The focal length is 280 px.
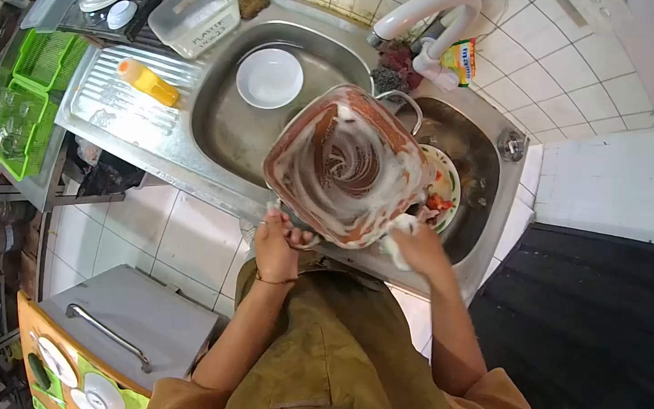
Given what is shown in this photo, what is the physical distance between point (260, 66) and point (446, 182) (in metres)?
0.524

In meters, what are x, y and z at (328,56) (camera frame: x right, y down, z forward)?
(0.012, -0.367, 0.627)

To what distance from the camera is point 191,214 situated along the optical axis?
129.9 cm

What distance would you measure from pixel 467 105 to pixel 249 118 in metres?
0.535

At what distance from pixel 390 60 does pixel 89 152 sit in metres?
0.875

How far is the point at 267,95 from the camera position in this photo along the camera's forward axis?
618mm

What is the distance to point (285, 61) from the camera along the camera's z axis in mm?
597

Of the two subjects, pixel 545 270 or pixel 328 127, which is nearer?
pixel 328 127

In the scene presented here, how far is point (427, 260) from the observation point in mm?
408

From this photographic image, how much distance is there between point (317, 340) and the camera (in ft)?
1.038

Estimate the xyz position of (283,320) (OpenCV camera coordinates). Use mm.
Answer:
(-63, 175, 392)

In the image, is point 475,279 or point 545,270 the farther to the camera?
point 545,270

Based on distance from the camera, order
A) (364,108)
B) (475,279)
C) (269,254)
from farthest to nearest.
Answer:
(475,279) > (364,108) > (269,254)

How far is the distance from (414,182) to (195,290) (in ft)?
4.010

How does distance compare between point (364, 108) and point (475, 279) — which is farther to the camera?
point (475, 279)

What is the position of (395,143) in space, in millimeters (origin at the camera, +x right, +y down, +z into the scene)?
(136, -120, 536)

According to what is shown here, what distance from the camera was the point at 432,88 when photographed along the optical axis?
0.602 m

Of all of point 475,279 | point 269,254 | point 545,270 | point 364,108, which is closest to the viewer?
point 269,254

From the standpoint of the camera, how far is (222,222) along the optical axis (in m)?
1.325

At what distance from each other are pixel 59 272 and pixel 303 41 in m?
1.963

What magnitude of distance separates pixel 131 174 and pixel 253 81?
1.502 ft

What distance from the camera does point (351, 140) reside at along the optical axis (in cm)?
55.1

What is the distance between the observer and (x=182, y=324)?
3.208ft
